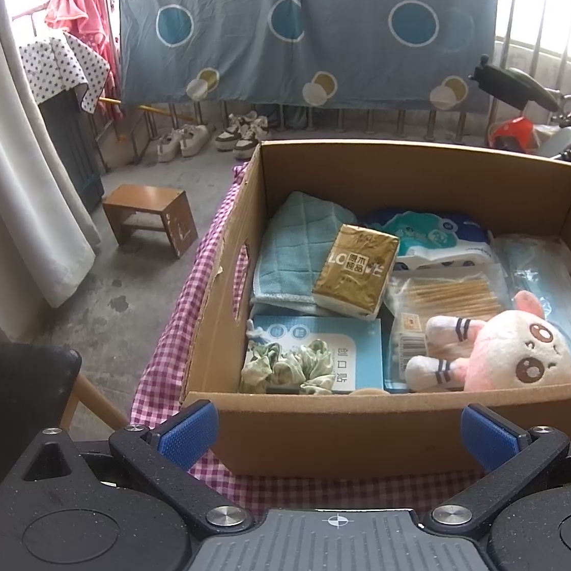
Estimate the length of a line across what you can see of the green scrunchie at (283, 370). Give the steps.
Real span ≈ 6.0 cm
Edge pixels: (244, 365), (333, 367)
Apparent span = √((333 - 244)² + (367 - 365)²) = 89 px
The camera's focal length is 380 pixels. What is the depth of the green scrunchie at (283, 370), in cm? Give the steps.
Distance from the camera = focal length × real span / apparent span = 380 × 6.0 / 89 = 25.6 cm
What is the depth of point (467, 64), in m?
1.29
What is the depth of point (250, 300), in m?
0.31
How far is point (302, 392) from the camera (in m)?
0.24
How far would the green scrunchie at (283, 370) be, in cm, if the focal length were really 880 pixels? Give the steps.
Distance from the camera = focal length × real span / apparent span = 880 × 6.0 / 89 = 59.3 cm
